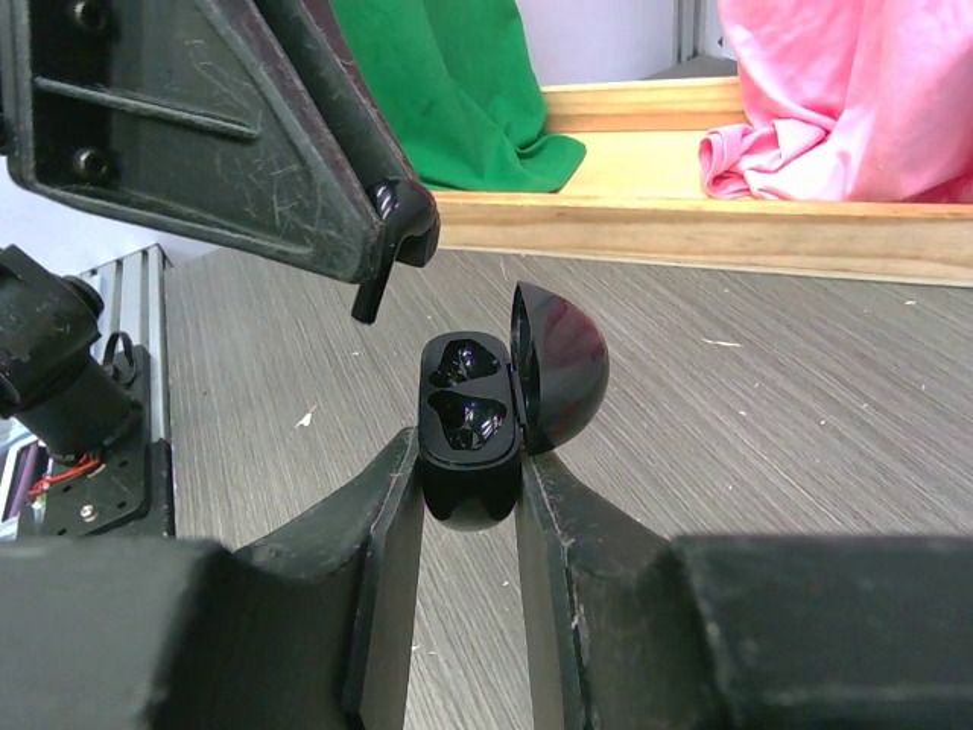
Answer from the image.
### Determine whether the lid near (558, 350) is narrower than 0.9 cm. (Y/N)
N

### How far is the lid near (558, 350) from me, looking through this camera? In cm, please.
11.5 cm

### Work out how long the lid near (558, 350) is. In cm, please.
3.1 cm

